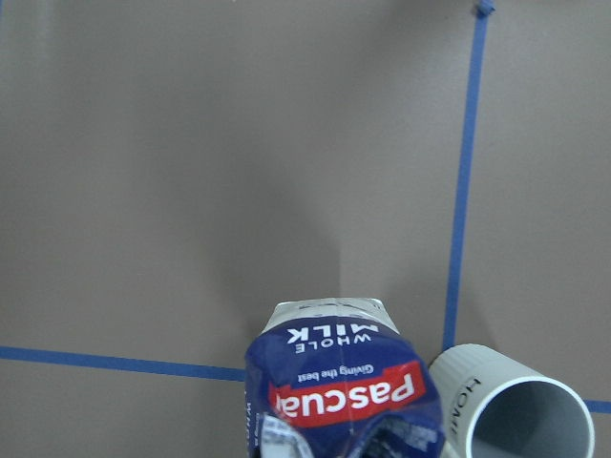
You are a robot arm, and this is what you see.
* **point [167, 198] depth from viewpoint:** 363mm
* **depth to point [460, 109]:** 374mm
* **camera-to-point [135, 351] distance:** 362mm
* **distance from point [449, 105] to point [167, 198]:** 247mm
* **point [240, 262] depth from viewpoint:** 366mm
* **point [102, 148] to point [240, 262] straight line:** 145mm
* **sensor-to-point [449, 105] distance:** 373mm
